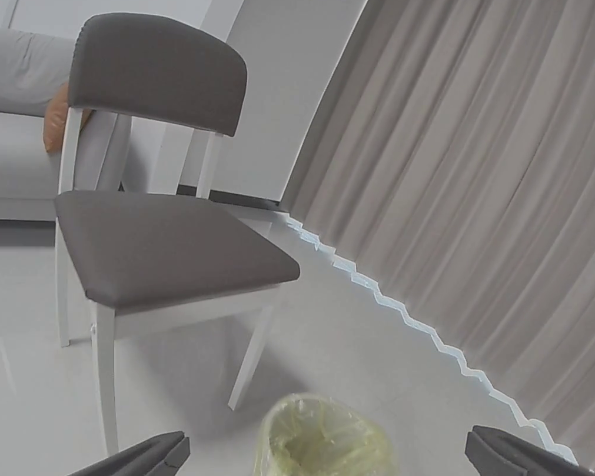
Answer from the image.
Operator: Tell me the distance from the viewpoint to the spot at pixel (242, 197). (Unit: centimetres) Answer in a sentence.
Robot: The spot at pixel (242, 197) sits about 230.1 centimeters away.
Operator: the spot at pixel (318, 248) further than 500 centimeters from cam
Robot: no
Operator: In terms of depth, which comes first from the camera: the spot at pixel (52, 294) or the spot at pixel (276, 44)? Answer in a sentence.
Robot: The nearer one is the spot at pixel (52, 294).
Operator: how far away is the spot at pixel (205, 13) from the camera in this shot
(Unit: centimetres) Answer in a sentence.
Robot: I'd estimate 98.2 centimeters.
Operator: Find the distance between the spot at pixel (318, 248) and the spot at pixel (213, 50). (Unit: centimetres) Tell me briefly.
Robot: Roughly 163.3 centimeters.
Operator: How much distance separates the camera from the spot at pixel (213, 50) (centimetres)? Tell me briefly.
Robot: Around 61.6 centimeters.
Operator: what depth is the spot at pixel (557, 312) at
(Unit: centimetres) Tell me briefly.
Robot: Somewhere near 103.8 centimeters.
